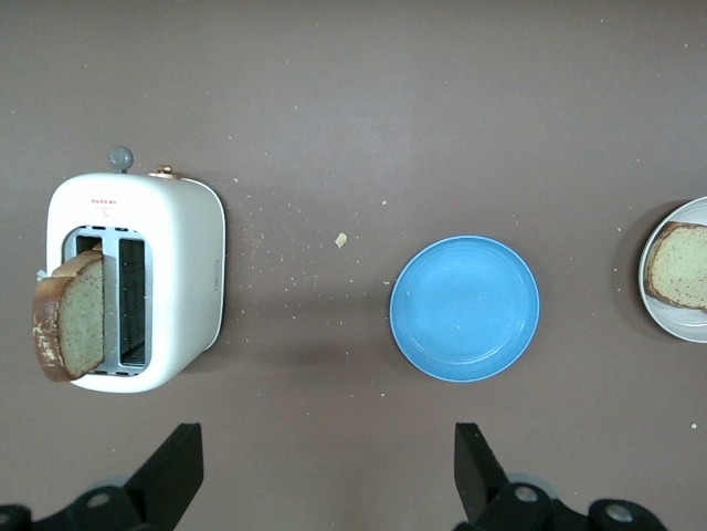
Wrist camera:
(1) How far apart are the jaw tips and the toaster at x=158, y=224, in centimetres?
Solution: about 32.2 cm
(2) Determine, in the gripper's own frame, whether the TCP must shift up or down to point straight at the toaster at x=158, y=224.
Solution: up
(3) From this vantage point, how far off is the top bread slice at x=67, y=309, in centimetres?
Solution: about 36.2 cm
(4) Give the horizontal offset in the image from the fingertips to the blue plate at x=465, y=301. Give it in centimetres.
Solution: right by 15.6 cm
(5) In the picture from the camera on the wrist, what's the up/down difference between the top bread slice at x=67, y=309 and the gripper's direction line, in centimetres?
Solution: up by 1.2 cm
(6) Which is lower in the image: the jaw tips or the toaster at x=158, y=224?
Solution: the jaw tips
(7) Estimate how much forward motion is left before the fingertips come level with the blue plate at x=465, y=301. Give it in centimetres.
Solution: about 41.6 cm
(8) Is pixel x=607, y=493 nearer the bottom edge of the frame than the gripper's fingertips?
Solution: yes
